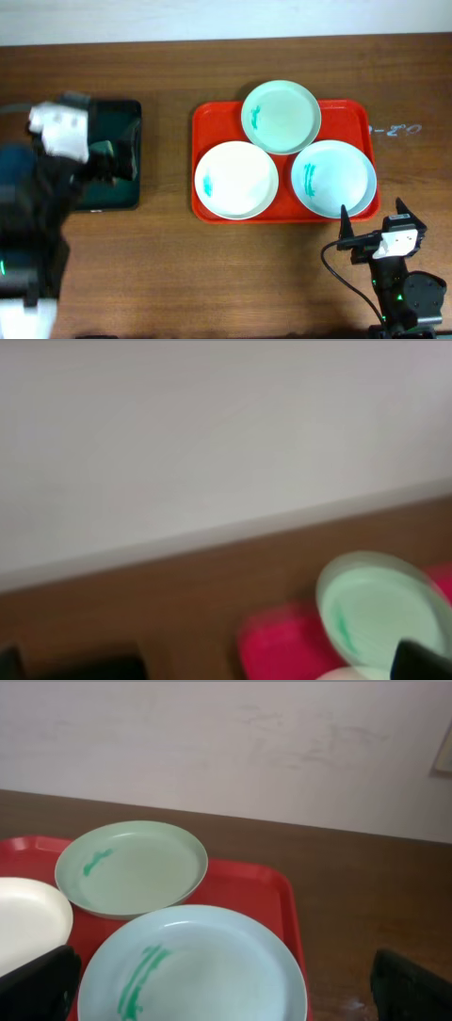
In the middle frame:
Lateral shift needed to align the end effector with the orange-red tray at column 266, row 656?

7.5 centimeters to the right

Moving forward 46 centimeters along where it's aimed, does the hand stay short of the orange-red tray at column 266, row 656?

no

